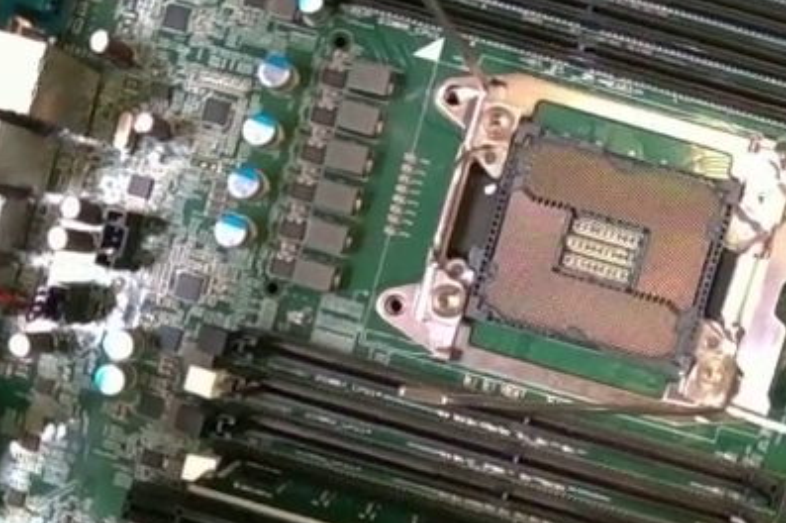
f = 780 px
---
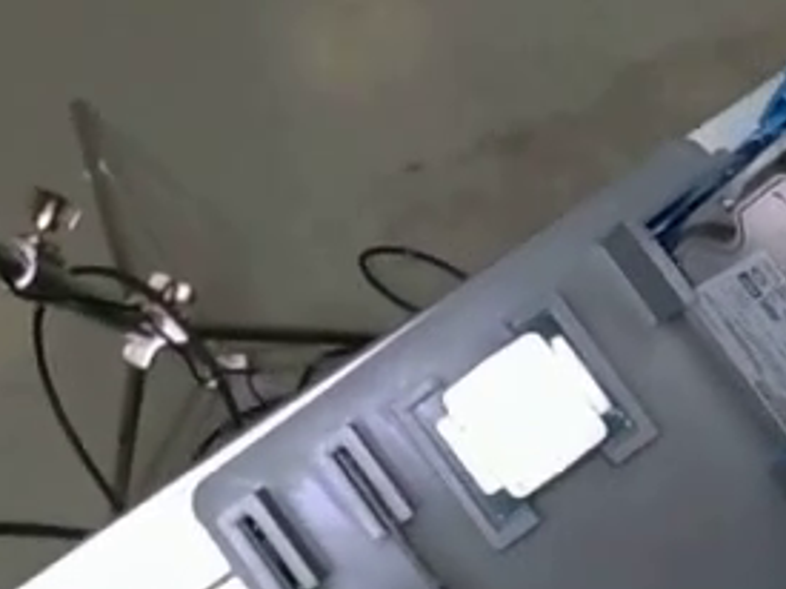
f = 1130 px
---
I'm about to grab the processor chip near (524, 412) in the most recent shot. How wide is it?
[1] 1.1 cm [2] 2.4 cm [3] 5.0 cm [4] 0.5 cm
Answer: 3
